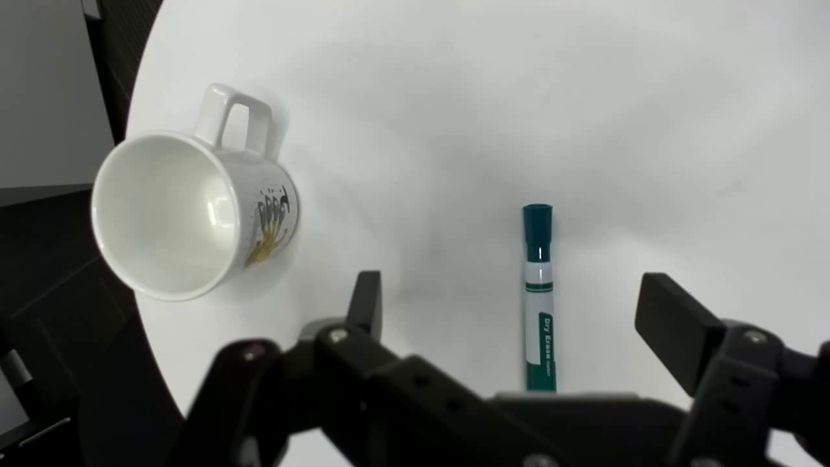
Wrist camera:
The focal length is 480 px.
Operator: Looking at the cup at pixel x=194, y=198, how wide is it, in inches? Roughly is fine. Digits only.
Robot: 3
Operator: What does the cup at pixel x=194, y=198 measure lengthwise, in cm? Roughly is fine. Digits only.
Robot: 13
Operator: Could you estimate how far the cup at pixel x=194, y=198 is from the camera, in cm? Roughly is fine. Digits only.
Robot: 33
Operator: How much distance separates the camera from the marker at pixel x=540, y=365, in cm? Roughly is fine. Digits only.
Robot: 30
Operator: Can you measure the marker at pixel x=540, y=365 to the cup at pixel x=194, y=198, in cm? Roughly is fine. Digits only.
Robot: 26
